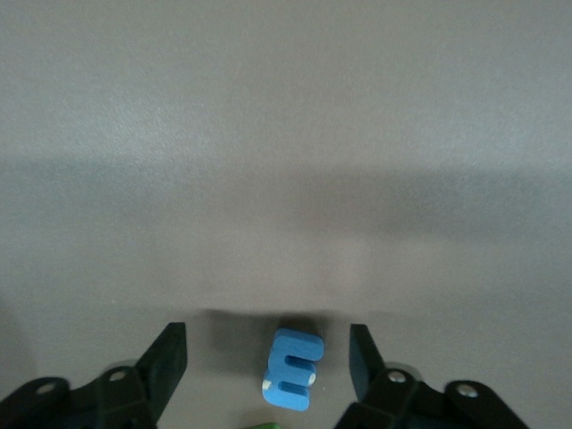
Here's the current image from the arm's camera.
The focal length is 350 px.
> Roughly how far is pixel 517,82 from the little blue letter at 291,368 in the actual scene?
I get 16 centimeters.
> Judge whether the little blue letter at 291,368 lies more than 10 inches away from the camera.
no
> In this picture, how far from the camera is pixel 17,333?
I'd say 17 centimeters.
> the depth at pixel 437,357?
Depth: 17 centimeters.
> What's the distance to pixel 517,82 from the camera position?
15 centimeters or so.
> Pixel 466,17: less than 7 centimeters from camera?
no
